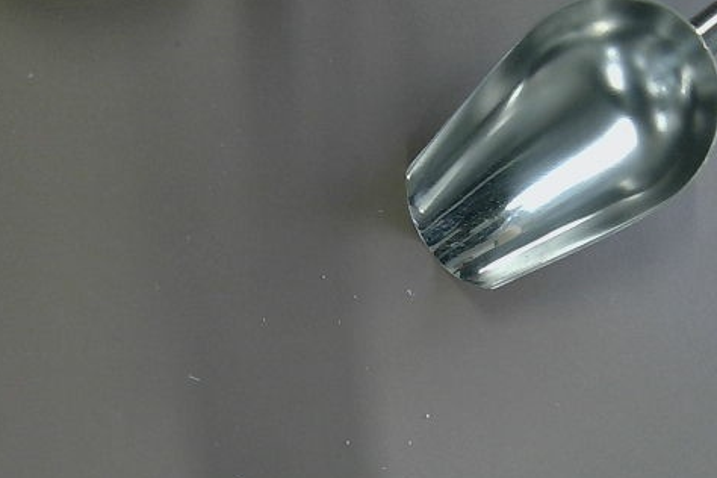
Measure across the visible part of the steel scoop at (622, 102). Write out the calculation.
Actual size ≈ 9.5 cm
Endpoints: (542, 22), (694, 174)
Size in the image = √((694 - 542)² + (174 - 22)²) = 215 px
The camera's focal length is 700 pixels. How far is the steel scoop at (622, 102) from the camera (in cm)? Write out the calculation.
Depth = focal length × actual size / size in the image = 700 × 9.5 / 215 = 30.9 cm
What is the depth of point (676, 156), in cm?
31.2
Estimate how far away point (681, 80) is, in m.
0.30
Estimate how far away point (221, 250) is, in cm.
35.4
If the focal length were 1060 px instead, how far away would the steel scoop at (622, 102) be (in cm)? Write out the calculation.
Depth = focal length × actual size / size in the image = 1060 × 9.5 / 215 = 46.8 cm
